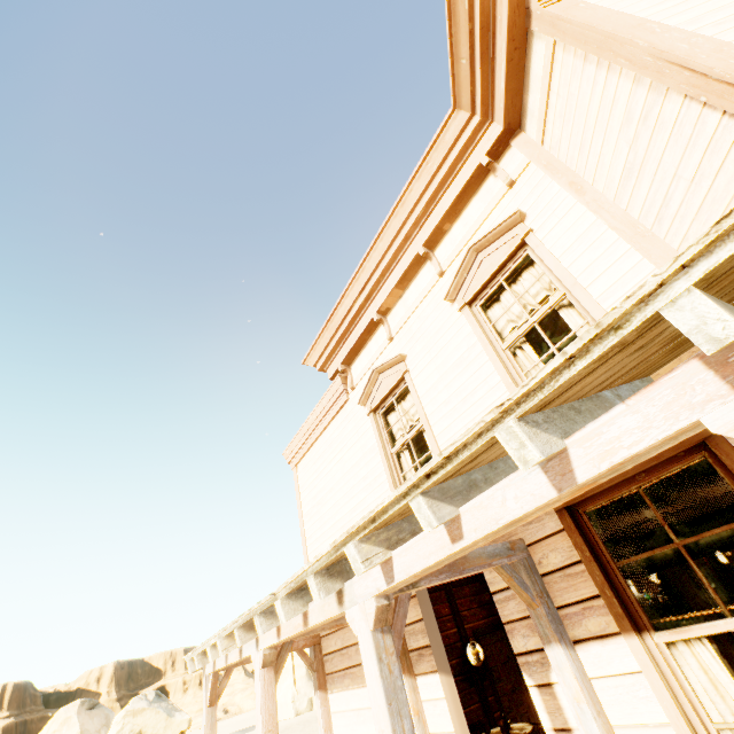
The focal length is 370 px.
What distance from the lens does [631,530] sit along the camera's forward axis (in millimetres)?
3148

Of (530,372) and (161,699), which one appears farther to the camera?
(161,699)

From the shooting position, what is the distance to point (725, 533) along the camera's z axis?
2652mm

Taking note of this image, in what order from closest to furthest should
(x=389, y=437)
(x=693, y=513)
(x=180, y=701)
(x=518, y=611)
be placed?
1. (x=693, y=513)
2. (x=518, y=611)
3. (x=389, y=437)
4. (x=180, y=701)

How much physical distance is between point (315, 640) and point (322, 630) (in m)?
2.85

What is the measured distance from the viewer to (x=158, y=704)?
30703 millimetres

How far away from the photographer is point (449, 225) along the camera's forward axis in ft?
17.6

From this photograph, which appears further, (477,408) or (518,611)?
(477,408)

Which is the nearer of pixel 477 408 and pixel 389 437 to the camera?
pixel 477 408

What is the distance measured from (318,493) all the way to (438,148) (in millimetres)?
6573

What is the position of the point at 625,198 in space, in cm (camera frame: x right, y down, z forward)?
(233, -151, 330)

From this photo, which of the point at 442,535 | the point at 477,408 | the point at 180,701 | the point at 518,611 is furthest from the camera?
the point at 180,701

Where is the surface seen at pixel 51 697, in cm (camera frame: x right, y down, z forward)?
(-6592, 6903, 7656)

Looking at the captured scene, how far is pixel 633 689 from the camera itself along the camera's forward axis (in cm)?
280

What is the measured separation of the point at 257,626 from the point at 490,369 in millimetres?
3663

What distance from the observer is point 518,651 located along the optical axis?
3.59 meters

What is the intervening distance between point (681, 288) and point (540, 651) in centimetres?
379

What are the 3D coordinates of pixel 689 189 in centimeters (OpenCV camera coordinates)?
(236, -130, 268)

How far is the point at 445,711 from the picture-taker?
166 inches

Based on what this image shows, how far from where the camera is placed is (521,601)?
144 inches

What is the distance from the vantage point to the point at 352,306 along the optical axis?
22.3 feet

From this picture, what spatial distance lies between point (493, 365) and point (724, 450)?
2110 millimetres

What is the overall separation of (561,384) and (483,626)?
9530 millimetres
